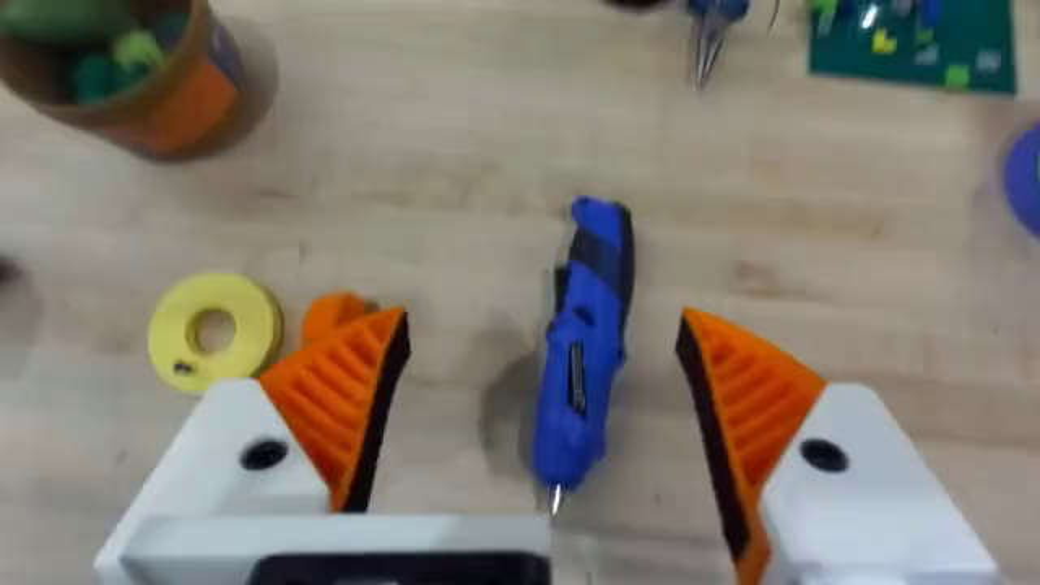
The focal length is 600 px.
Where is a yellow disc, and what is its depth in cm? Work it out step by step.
Position in the image: (225, 293)
Endpoints: (149, 351), (276, 306)
Apparent span = √((276 - 149)² + (351 - 306)²) = 135 px
True span ≈ 9.4 cm
Depth = focal length · true span / apparent span = 600 · 9.4 / 135 = 41.8 cm
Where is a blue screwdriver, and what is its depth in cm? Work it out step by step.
Position in the image: (597, 273)
Endpoints: (565, 491), (605, 201)
Apparent span = √((605 - 565)² + (491 - 201)²) = 293 px
True span ≈ 19.9 cm
Depth = focal length · true span / apparent span = 600 · 19.9 / 293 = 40.8 cm
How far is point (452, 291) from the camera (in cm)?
44.7
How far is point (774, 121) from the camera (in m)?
0.480
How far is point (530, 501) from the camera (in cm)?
41.5
